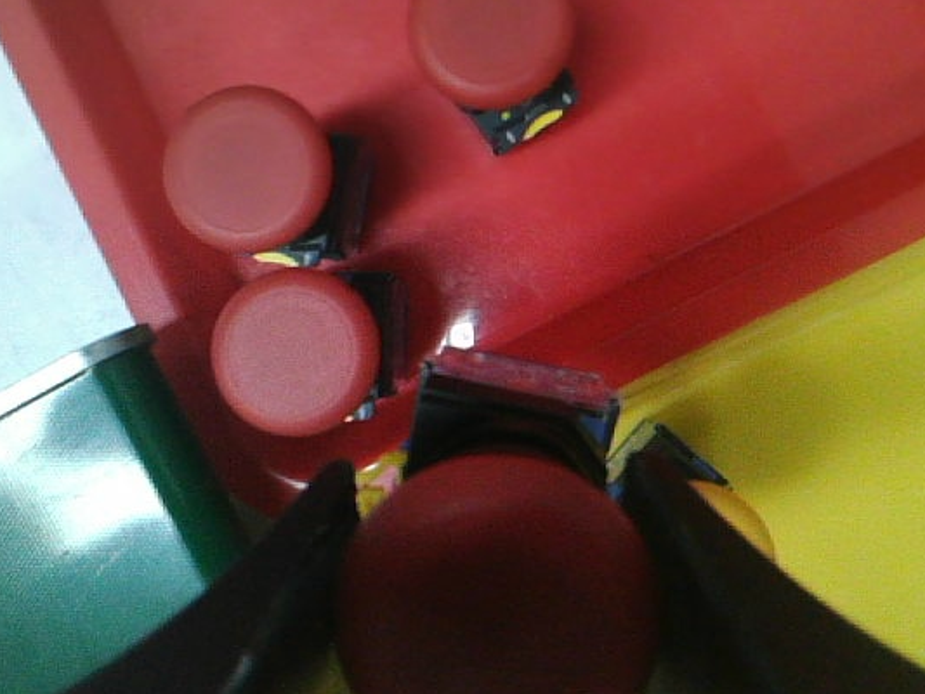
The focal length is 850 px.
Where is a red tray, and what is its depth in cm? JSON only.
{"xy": [811, 77], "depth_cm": 26.3}
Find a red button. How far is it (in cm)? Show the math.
Position in the image: (490, 16)
Endpoints: (410, 23), (571, 23)
Size in the image = 571 − 410 = 161 px
True size ≈ 3.7 cm
Depth = focal length × true size ÷ size in the image = 850 × 3.7 ÷ 161 = 19.5 cm
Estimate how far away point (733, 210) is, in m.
0.264
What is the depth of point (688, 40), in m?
0.265
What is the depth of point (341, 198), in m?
0.236
